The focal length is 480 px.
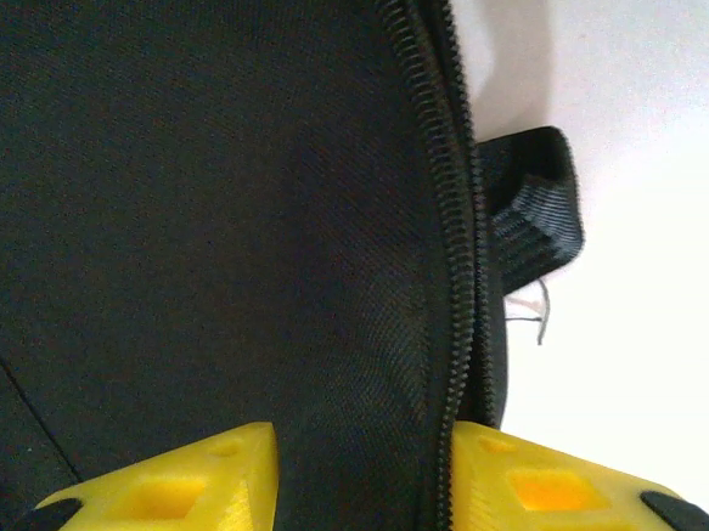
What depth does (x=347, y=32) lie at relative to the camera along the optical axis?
0.393 feet

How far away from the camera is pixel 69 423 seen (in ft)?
0.59

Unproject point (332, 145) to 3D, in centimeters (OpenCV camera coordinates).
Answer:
(-0.6, -3.1, 12.5)

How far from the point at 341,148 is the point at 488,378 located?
2.66 inches

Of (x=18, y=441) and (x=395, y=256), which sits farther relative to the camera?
(x=18, y=441)

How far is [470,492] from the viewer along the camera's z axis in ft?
0.24

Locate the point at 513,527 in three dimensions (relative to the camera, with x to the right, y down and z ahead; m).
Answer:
(0.019, 0.031, 0.057)

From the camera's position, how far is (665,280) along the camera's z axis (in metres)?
0.14

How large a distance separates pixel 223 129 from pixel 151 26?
37mm

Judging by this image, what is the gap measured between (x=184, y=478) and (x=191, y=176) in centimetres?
9.9

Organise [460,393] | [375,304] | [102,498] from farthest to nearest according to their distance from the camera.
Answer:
[375,304]
[460,393]
[102,498]

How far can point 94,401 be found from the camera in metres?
0.17

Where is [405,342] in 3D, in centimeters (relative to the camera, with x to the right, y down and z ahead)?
(1.2, 1.8, 11.2)

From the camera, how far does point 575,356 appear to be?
0.520 feet

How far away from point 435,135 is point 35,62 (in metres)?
0.14

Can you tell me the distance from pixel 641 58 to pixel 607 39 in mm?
11

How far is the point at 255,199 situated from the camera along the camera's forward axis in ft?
0.46

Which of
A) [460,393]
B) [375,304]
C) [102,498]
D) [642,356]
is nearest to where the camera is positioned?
[102,498]

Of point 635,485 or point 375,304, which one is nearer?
point 635,485

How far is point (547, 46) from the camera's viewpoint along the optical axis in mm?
134

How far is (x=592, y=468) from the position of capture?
71 millimetres

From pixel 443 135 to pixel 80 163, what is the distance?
0.13m

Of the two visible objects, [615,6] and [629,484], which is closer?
[629,484]
